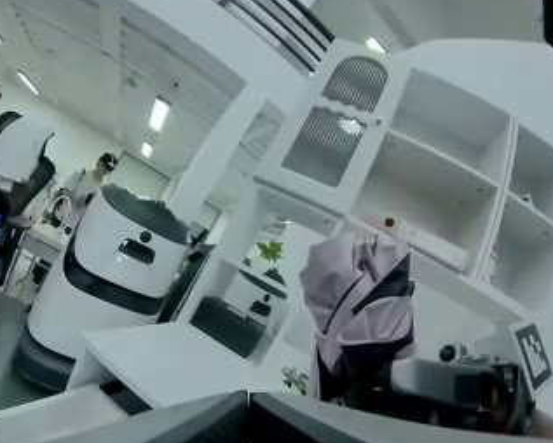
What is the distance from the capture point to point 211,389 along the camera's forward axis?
0.436 metres

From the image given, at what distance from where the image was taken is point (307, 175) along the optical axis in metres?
0.772

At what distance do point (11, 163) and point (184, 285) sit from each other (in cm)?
119.9

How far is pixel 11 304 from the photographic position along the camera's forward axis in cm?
117.7

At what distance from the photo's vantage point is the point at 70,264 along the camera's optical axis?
91.8 cm

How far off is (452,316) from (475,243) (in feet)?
1.124

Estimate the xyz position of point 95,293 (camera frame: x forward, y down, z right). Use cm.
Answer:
(92.7, 28.8, -76.5)

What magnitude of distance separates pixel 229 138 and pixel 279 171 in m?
1.476

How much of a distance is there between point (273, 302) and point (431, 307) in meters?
0.901

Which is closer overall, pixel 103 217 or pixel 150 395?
pixel 150 395

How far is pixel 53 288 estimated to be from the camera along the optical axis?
879mm

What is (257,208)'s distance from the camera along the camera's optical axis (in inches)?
32.96

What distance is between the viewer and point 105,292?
958 millimetres

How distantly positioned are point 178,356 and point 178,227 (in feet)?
2.629

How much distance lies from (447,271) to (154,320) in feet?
4.050

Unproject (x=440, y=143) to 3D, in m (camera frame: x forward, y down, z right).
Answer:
(1.014, -0.330, 0.668)

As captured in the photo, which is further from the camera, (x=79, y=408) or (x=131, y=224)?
(x=131, y=224)

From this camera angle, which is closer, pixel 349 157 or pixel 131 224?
pixel 349 157

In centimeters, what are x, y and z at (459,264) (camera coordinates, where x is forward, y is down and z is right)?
(63.9, 9.8, 49.1)

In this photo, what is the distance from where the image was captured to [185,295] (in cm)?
153.9

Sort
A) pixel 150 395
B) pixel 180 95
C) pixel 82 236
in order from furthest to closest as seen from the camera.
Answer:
pixel 180 95, pixel 82 236, pixel 150 395

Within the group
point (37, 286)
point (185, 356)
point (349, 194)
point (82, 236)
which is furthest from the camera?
point (37, 286)

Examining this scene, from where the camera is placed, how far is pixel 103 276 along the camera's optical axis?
95.3cm
